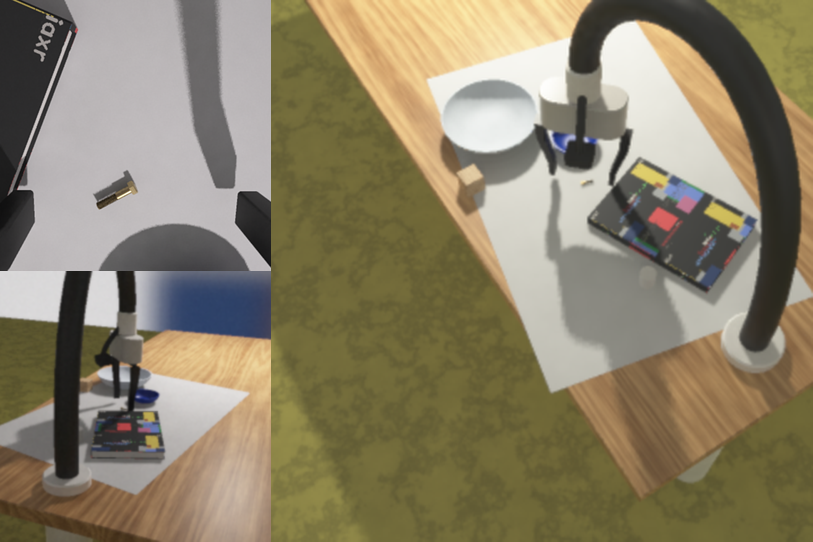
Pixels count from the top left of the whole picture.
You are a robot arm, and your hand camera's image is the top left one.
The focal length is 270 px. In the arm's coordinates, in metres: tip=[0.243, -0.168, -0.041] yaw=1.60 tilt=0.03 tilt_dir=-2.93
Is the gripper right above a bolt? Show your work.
Bolt: at (118, 195)
Spot straight below the gripper: (133, 195)
Error right in the image ≈ -0.007 m
Error up in the image ≈ 0.002 m
Image right, in the arm's axes = (cos(yaw), sin(yaw)) = (cos(1.60), sin(1.60)) = (-0.029, 1.000)
Image up, in the arm's axes = (-sin(yaw), cos(yaw)) = (-1.000, -0.029)
Move = error right × image right + error up × image up = -0.007 × (-0.029, 1.000) + 0.002 × (-1.000, -0.029) = (-0.002, -0.007) m
Target = tip + move = (0.243, -0.168) + (-0.002, -0.007) = (0.241, -0.175) m
Length of the move = √((-0.002)² + (-0.007)²) = 0.007 m
Lined up (within 0.02 m)? 0.007 < 0.02, so yes
